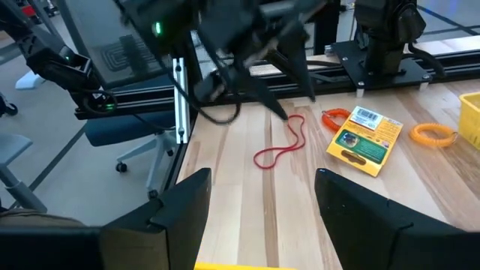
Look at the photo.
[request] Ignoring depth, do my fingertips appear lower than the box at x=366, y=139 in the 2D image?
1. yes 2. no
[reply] 1.
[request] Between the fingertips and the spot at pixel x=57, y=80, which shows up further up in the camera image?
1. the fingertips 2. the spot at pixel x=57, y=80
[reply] 2.
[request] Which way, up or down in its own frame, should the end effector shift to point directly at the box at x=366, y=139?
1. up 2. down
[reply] 2.
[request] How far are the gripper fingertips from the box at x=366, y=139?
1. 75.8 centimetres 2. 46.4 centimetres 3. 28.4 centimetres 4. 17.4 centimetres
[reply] 3.
